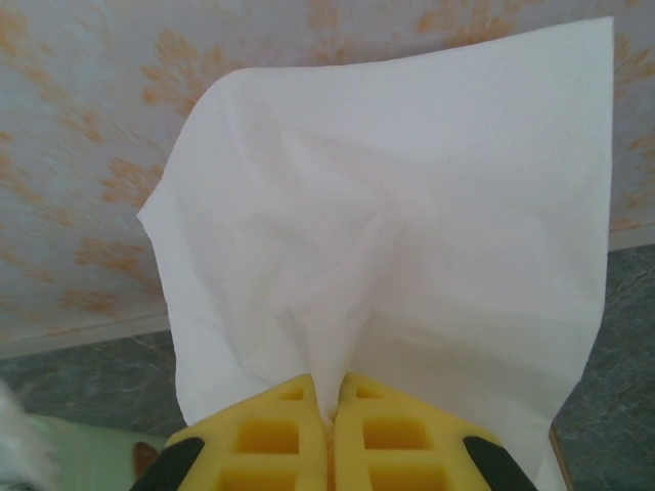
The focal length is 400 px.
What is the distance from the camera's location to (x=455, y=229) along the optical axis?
14.1 centimetres

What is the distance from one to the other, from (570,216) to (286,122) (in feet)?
0.354

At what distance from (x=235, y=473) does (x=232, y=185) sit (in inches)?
4.21

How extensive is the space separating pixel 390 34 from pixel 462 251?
11.7cm

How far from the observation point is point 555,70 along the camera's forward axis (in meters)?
0.144

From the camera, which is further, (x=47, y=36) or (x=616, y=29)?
(x=616, y=29)

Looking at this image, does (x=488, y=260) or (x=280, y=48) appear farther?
(x=280, y=48)

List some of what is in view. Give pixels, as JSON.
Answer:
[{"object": "white napkin", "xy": [409, 225]}]

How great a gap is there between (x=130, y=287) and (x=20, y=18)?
250 millimetres

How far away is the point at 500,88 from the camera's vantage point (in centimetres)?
14.5

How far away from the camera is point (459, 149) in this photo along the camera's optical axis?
5.71 inches

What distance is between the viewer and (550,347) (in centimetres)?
13.2

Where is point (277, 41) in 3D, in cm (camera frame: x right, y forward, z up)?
(-2.6, 19.0, 9.6)

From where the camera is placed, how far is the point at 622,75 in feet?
0.735

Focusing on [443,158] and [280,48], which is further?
[280,48]

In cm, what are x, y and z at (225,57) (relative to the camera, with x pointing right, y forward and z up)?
(-5.2, 19.5, 9.0)

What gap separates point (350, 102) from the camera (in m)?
0.151

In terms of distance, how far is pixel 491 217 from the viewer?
0.141 m
